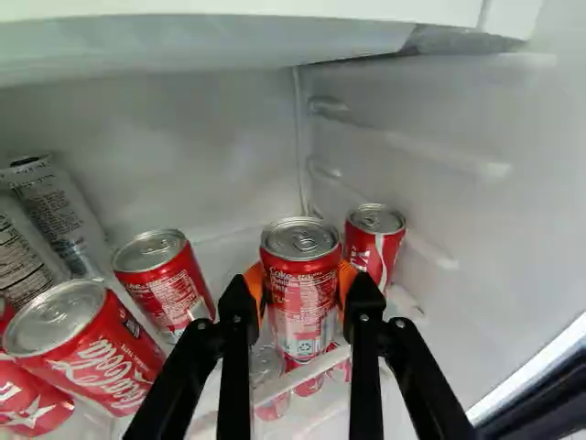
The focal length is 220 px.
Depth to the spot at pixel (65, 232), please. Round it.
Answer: 22 centimeters
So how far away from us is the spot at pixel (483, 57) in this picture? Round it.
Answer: 13 centimeters
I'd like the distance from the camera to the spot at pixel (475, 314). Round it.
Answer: 18 centimeters
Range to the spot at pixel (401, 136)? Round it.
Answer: 20 centimeters
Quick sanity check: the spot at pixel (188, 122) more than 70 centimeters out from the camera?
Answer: no
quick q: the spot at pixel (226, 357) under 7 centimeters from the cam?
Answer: no
